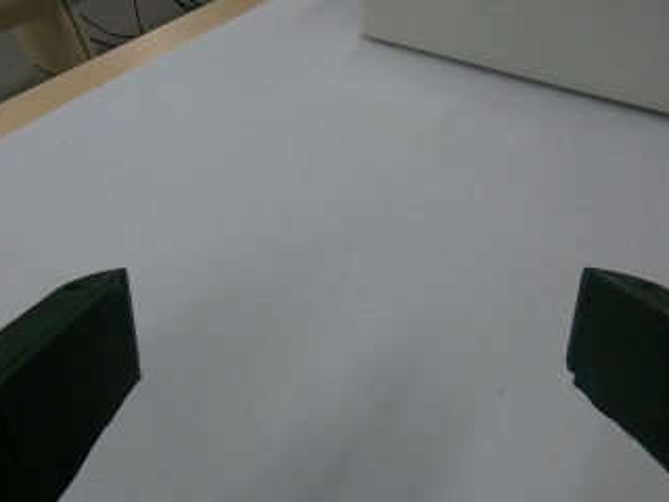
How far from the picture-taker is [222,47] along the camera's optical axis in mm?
390

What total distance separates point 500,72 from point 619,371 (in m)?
0.30

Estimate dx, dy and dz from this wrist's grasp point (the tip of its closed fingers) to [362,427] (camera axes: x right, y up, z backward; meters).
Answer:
(0.005, -0.059, -0.057)

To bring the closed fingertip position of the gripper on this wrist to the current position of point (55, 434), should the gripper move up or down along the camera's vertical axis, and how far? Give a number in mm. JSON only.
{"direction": "down", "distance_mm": 21}

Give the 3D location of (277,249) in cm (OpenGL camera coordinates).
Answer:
(-2.9, 0.1, -23.0)

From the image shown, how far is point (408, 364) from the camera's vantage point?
0.19 meters

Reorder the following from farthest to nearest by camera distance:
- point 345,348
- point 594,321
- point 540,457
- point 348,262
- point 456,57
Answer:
point 456,57
point 348,262
point 345,348
point 540,457
point 594,321

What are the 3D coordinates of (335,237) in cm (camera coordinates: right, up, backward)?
(0.0, 0.7, -23.5)

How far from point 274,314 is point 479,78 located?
24.3 cm

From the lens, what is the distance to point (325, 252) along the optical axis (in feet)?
0.75

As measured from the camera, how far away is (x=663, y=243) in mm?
226

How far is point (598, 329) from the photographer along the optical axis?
0.295ft

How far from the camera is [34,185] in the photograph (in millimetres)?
272

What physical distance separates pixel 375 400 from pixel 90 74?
404 millimetres

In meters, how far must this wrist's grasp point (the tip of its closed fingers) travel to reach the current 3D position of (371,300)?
0.10

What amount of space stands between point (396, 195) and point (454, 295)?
7.2 cm

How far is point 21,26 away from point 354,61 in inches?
66.19

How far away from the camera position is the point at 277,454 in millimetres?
163

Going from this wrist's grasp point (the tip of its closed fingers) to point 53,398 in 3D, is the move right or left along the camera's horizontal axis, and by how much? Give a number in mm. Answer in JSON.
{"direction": "left", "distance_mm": 47}

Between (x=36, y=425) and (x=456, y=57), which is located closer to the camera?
(x=36, y=425)

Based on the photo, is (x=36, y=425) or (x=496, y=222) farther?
(x=496, y=222)

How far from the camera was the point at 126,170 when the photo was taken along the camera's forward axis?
0.28 m

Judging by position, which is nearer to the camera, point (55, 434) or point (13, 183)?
point (55, 434)

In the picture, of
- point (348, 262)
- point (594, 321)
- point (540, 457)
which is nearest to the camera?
point (594, 321)

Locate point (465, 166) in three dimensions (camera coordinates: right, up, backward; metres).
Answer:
(0.076, 0.050, -0.269)

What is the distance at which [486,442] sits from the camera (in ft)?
0.54

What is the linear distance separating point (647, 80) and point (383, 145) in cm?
16.0
